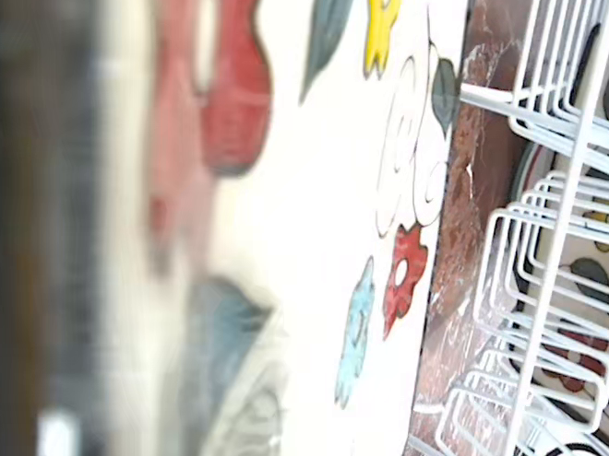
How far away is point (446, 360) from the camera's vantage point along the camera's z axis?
0.389 metres

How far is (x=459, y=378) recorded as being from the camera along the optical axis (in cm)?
42.9

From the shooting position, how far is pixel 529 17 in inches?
13.38

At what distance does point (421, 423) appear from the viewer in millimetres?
374

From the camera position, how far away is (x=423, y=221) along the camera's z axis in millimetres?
280

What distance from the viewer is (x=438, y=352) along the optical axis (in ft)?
1.209

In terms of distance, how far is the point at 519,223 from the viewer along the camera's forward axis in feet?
1.373
